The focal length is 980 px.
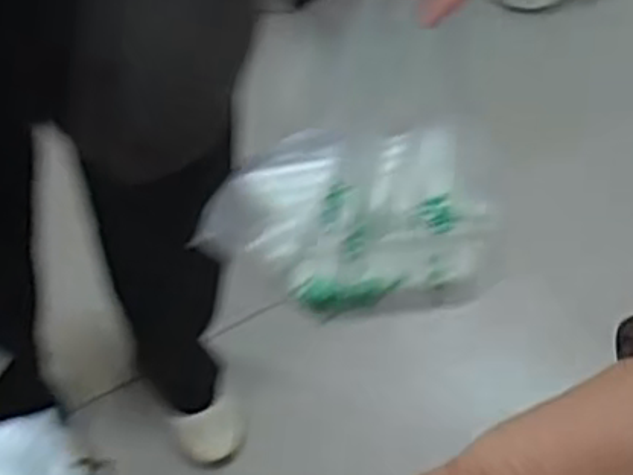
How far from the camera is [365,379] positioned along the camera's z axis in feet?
5.30

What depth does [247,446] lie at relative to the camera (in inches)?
62.05

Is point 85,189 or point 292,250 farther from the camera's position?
point 85,189

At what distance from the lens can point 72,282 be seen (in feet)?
4.29

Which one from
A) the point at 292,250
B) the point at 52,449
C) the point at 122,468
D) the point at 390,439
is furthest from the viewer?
the point at 390,439

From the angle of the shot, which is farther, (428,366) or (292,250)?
(428,366)

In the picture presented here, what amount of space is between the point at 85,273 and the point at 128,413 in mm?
337

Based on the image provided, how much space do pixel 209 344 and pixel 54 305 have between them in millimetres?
248

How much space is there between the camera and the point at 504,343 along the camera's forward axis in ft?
5.35

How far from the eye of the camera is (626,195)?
2312 mm

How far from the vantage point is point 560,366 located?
1.67 metres

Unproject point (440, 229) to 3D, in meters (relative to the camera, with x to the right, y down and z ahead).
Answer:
(0.081, -0.005, 0.634)

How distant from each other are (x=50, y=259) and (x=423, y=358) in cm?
64.9

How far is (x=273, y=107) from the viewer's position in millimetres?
2218

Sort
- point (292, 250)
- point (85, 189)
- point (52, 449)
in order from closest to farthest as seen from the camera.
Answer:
point (52, 449), point (292, 250), point (85, 189)

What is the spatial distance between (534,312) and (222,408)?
539 mm

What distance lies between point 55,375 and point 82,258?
1.568ft

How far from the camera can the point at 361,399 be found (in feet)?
5.33

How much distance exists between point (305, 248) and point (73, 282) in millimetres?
708

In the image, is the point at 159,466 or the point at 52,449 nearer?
the point at 52,449

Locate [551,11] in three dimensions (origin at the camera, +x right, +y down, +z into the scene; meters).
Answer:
(0.559, -0.537, 2.290)

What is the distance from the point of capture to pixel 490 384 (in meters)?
1.65

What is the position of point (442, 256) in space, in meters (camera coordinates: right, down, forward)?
(0.085, 0.013, 0.654)
